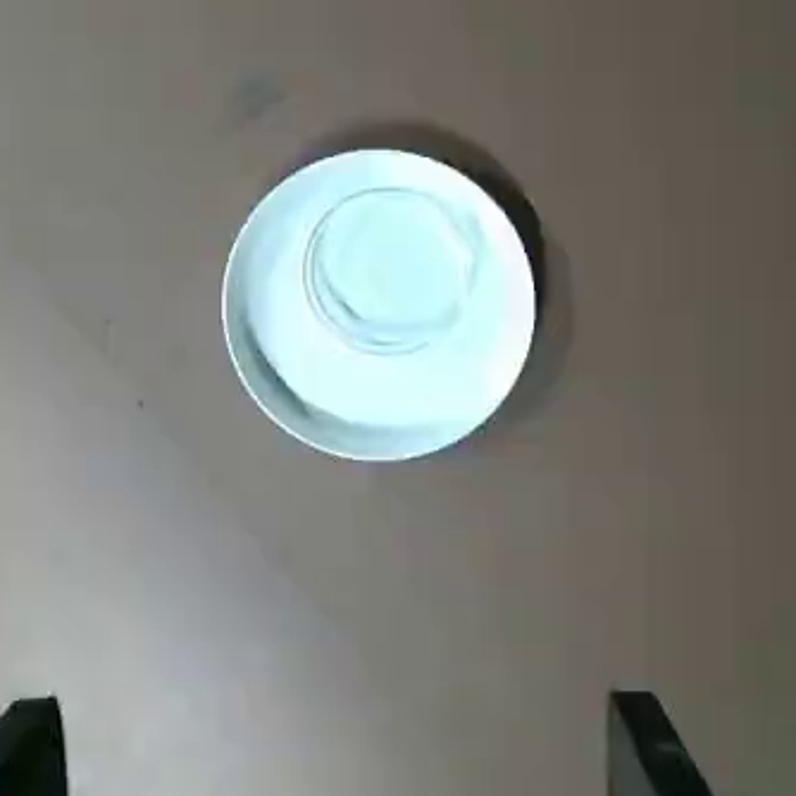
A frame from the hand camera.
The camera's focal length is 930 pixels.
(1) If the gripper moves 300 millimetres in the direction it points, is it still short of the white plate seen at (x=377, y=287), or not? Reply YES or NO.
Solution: YES
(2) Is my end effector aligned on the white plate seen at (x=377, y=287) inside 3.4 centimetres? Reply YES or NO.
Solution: NO
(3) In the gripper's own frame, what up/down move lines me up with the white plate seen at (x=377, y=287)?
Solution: up by 64 millimetres
